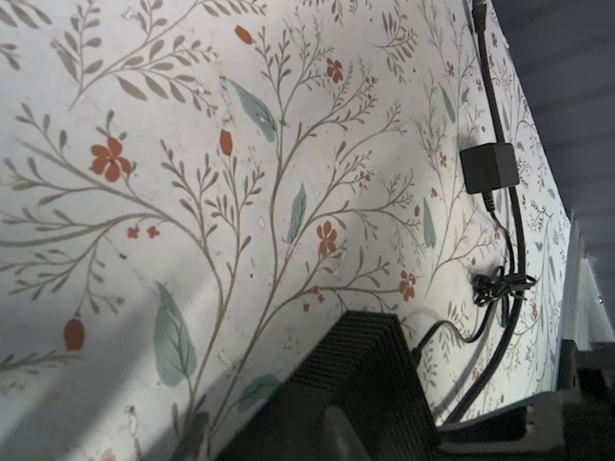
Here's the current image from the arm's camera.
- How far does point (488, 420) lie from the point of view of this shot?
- Its depth is about 20.0 centimeters.
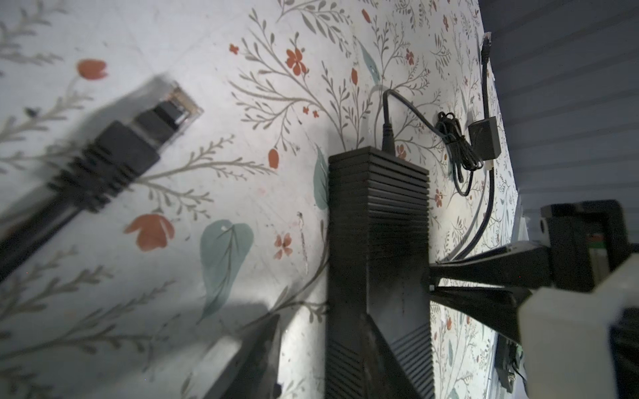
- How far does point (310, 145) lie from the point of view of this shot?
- Its depth is about 11.8 centimeters.
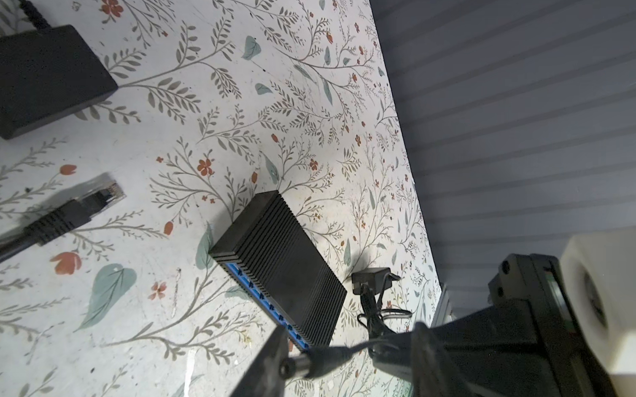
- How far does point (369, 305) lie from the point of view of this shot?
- Its depth is about 36.1 centimeters.
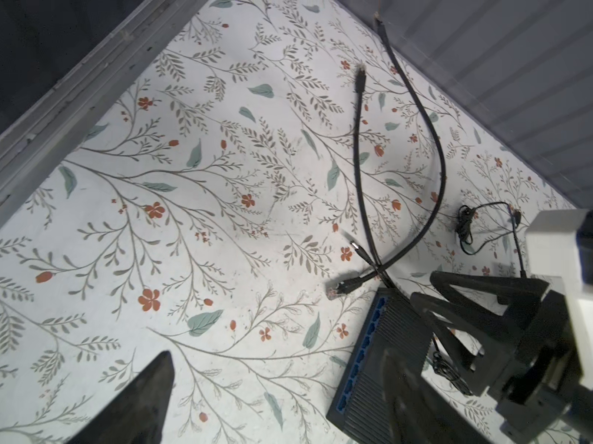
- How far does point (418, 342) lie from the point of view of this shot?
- Its depth is about 28.0 centimeters.
